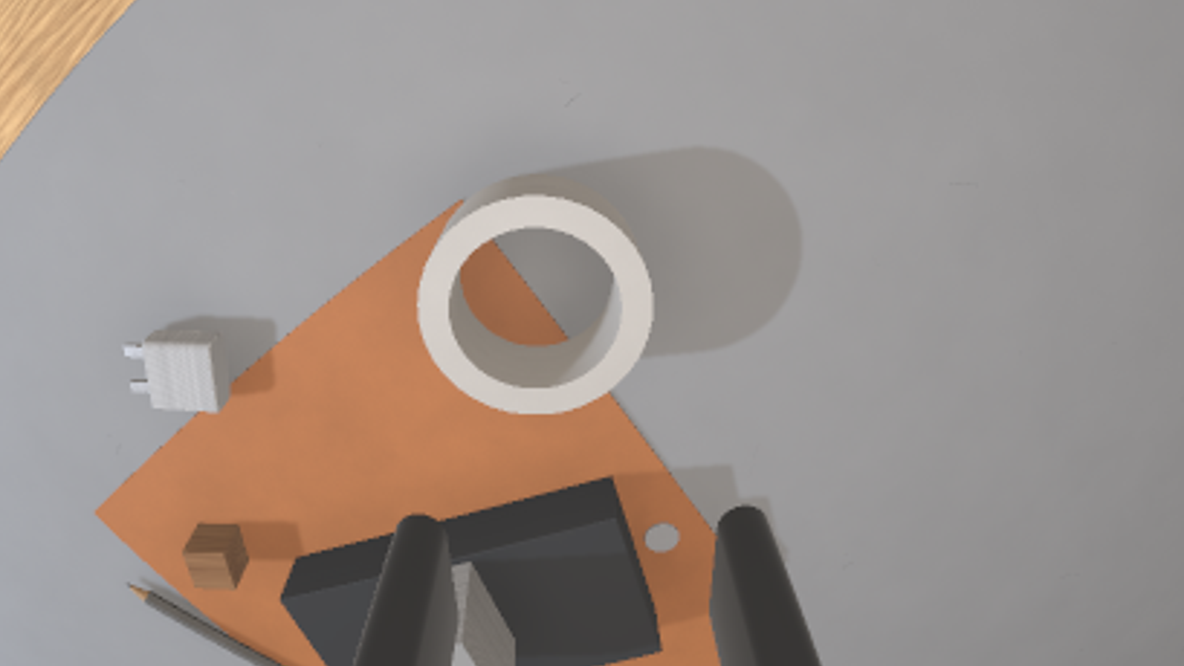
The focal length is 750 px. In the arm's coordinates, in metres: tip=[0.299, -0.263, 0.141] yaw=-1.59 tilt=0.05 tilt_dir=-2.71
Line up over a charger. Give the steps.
Charger: pixel (183, 369)
Going straight down, the gripper lands at: (562, 213)
Error right in the picture ≈ -0.203 m
Error up in the picture ≈ -0.073 m
Picture right, in the arm's axes = (cos(yaw), sin(yaw)) = (cos(-1.59), sin(-1.59)) = (-0.019, -1.000)
Picture up, in the arm's axes = (-sin(yaw), cos(yaw)) = (1.000, -0.019)
Move = error right * picture right + error up * picture up = -0.203 * (-0.019, -1.000) + (-0.073) * (1.000, -0.019) = (-0.069, 0.204) m
Goal = tip + move = (0.299, -0.263) + (-0.069, 0.204) = (0.230, -0.059) m
Distance to move = sqrt((-0.069)^2 + 0.204^2) = 0.215 m
Lined up already (within 0.02 m)? 0.215 >= 0.02, so no
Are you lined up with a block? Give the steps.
Block: pixel (479, 661)
Going straight down, the gripper lands at: (562, 213)
Error right in the picture ≈ -0.050 m
Error up in the picture ≈ -0.208 m
Picture right, in the arm's axes = (cos(yaw), sin(yaw)) = (cos(-1.59), sin(-1.59)) = (-0.019, -1.000)
Picture up, in the arm's axes = (-sin(yaw), cos(yaw)) = (1.000, -0.019)
Move = error right * picture right + error up * picture up = -0.050 * (-0.019, -1.000) + (-0.208) * (1.000, -0.019) = (-0.207, 0.054) m
Goal = tip + move = (0.299, -0.263) + (-0.207, 0.054) = (0.092, -0.209) m
Distance to move = sqrt((-0.207)^2 + 0.054^2) = 0.214 m
Lined up (within 0.02 m)? 0.214 >= 0.02, so no
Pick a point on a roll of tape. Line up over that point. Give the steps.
Roll of tape: pixel (528, 366)
Going straight down, the gripper lands at: (562, 213)
Error right in the picture ≈ -0.019 m
Error up in the picture ≈ -0.080 m
Picture right, in the arm's axes = (cos(yaw), sin(yaw)) = (cos(-1.59), sin(-1.59)) = (-0.019, -1.000)
Picture up, in the arm's axes = (-sin(yaw), cos(yaw)) = (1.000, -0.019)
Move = error right * picture right + error up * picture up = -0.019 * (-0.019, -1.000) + (-0.080) * (1.000, -0.019) = (-0.080, 0.021) m
Goal = tip + move = (0.299, -0.263) + (-0.080, 0.021) = (0.219, -0.242) m
Distance to move = sqrt((-0.080)^2 + 0.021^2) = 0.083 m
Lined up already (within 0.02 m)? 0.083 >= 0.02, so no
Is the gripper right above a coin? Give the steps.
Coin: pixel (661, 537)
Going straight down, the gripper lands at: (562, 213)
Error right in the picture ≈ 0.053 m
Error up in the picture ≈ -0.208 m
Picture right, in the arm's axes = (cos(yaw), sin(yaw)) = (cos(-1.59), sin(-1.59)) = (-0.019, -1.000)
Picture up, in the arm's axes = (-sin(yaw), cos(yaw)) = (1.000, -0.019)
Move = error right * picture right + error up * picture up = 0.053 * (-0.019, -1.000) + (-0.208) * (1.000, -0.019) = (-0.209, -0.049) m
Goal = tip + move = (0.299, -0.263) + (-0.209, -0.049) = (0.090, -0.312) m
Distance to move = sqrt((-0.209)^2 + (-0.049)^2) = 0.215 m
Lined up (within 0.02 m)? 0.215 >= 0.02, so no
